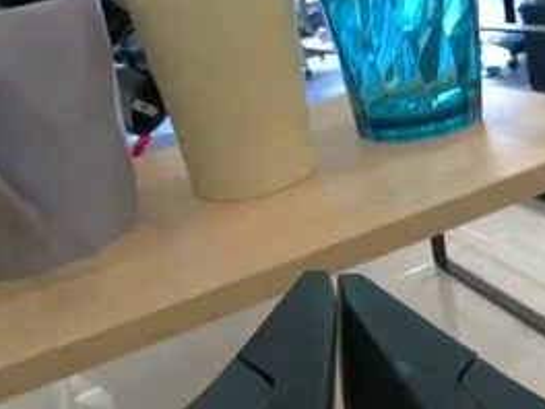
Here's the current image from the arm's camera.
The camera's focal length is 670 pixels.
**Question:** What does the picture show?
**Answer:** A dark gripper points toward a light wooden surface holding a greyish mug, a cream-colored cup and a blue faceted glass.

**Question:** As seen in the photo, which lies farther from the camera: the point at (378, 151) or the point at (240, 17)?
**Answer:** the point at (378, 151)

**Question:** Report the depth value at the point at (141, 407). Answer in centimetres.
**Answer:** 44.0 centimetres

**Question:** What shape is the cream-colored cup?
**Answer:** Round and tapered, narrower at the base.

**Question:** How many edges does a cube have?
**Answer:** A cube has twelve edges.

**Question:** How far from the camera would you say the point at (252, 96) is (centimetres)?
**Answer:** 27.5 centimetres

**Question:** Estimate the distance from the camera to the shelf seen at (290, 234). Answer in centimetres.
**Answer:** 24.9 centimetres

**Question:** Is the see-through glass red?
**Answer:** No, it's blue.

